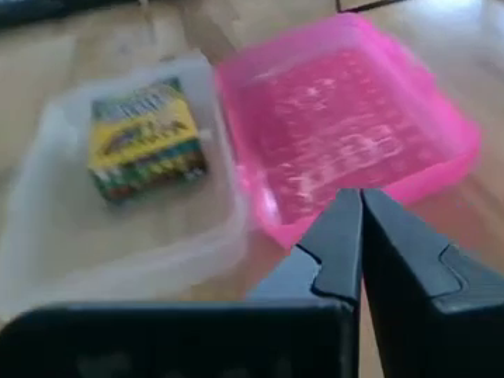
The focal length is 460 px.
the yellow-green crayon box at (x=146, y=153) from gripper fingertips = 22.6 centimetres
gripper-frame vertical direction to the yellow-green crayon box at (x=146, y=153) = down
